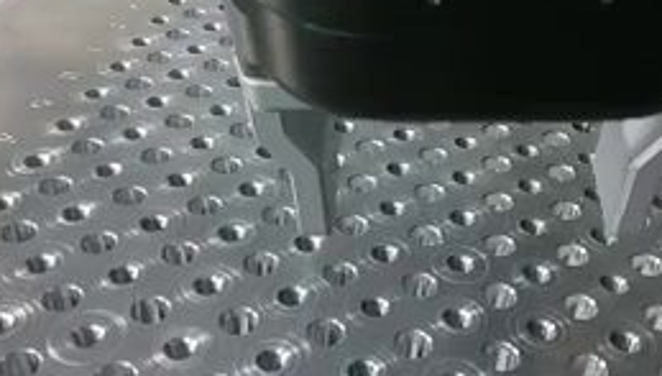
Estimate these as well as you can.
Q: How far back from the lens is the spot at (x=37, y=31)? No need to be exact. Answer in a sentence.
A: From where the picture was taken, the spot at (x=37, y=31) is about 295 mm away.
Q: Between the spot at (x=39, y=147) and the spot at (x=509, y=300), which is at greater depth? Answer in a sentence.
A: Measured from the camera, the farther of the spot at (x=39, y=147) and the spot at (x=509, y=300) is the spot at (x=39, y=147).
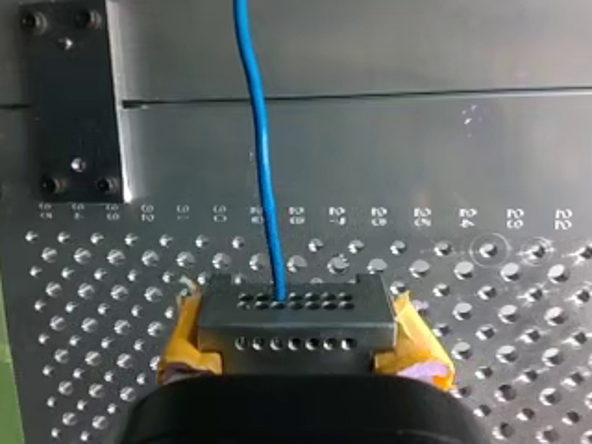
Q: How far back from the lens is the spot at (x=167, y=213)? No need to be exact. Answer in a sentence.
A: From where the picture was taken, the spot at (x=167, y=213) is about 288 mm away.
